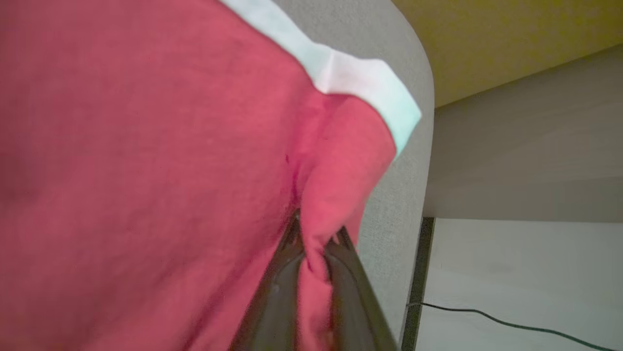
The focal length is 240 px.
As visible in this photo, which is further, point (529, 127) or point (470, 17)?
point (529, 127)

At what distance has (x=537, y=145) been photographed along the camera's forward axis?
0.379 meters

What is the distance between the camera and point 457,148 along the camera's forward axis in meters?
0.494

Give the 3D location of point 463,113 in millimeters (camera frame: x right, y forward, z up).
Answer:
(314, 490, 168)

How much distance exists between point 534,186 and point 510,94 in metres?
0.171

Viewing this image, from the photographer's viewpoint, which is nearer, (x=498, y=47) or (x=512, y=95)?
(x=498, y=47)

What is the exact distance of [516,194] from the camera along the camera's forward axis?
1.388 ft

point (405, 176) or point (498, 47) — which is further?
point (498, 47)

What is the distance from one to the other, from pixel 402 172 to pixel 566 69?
1.211ft

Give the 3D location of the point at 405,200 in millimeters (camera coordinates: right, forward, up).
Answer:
(97, 249, -6)

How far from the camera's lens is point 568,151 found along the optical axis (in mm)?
345

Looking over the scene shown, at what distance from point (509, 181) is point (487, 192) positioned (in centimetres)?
5.6

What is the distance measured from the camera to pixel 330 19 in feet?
0.714

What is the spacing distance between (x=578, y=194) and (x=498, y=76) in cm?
22.7

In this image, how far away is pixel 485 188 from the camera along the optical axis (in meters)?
0.446

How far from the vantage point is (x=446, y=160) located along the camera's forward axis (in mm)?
510

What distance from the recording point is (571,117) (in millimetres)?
346
